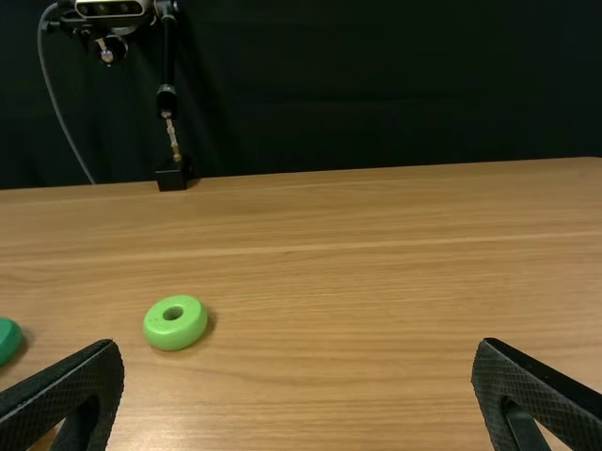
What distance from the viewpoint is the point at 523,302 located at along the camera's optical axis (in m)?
0.324

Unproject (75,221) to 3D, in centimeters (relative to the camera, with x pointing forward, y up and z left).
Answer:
(52.5, 0.9, 31.8)

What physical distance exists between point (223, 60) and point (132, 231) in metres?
0.360

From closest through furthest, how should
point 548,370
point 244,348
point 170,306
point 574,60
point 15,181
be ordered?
point 548,370
point 244,348
point 170,306
point 574,60
point 15,181

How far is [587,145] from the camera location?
68.1 cm

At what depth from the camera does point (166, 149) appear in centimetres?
72.2

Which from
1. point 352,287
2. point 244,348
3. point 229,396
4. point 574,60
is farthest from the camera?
point 574,60

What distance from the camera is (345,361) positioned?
28.3 cm

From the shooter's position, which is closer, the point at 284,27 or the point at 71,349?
the point at 71,349

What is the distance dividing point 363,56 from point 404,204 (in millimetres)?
301

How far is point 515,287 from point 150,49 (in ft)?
2.131

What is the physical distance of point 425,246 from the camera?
0.409m

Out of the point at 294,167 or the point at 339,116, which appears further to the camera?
the point at 294,167

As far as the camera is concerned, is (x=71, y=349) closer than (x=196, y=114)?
Yes

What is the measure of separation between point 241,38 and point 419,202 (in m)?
0.419

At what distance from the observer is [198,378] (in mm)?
278

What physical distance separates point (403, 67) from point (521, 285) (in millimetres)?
449

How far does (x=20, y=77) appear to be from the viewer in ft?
2.188

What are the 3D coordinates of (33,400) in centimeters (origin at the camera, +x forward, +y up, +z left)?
(6.5, -3.1, 4.7)

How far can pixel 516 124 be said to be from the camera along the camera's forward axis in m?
0.672

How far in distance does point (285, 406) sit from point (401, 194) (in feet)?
1.191

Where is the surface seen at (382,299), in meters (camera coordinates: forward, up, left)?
(0.340, -0.067, -0.081)

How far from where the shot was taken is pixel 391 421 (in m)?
0.238
